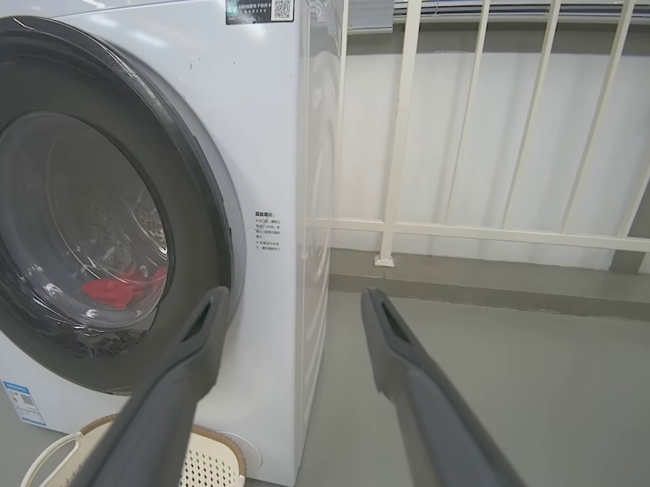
Tell me how far it is between the surface at (x=567, y=339) and the surface at (x=174, y=168). A rough figure will do. -> about 1111 mm
For this image, is the camera closer to the surface at (x=567, y=339) or not, when compared with the surface at (x=524, y=440)? -> no
Depth reading at the surface at (x=492, y=227)? A rough figure will do. -> about 1219 mm
Is the surface at (x=187, y=76) in front of the surface at (x=485, y=174), as seen from the camera? -> yes
Estimate how far from the lens the surface at (x=204, y=32) is. A rough figure will do. -> about 306 mm
distance from camera to the surface at (x=174, y=168)? A rough figure will do. -> about 312 mm
Find the real distance, not the image one, between the surface at (x=524, y=440) and the surface at (x=187, y=76). A rough figure will do. -> about 835 mm
